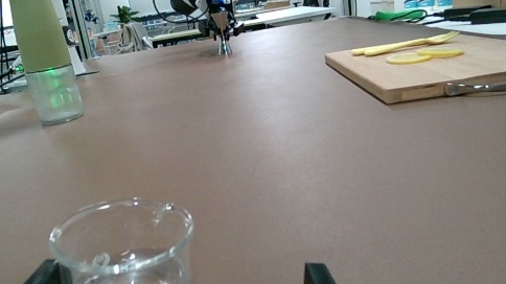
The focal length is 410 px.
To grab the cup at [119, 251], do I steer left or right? left
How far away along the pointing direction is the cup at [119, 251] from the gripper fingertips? approximately 1.2 cm
